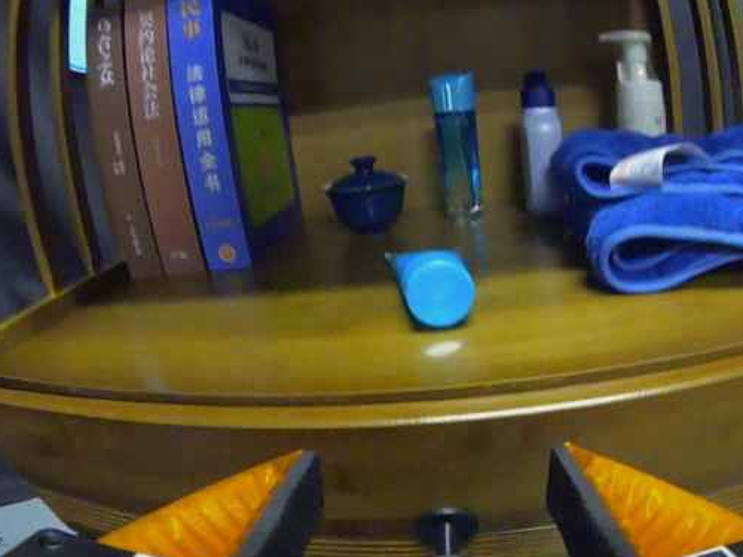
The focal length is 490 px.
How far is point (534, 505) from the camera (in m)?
0.164
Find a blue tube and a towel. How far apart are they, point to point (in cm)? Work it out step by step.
Blue tube: at (433, 287), depth ~ 20.8 cm
Towel: at (718, 210), depth ~ 20.6 cm
Gap across the image ~ 14.5 cm
Depth gap = 20.8 - 20.6 = 0.2 cm
Straight-line distance = sqrt(gap across the image**2 + depth gap**2) = sqrt(14.5**2 + 0.2**2) = 14.5 cm
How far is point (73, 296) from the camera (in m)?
0.284
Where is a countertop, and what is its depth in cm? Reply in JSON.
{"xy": [302, 343], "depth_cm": 21.5}
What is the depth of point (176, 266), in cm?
35.2
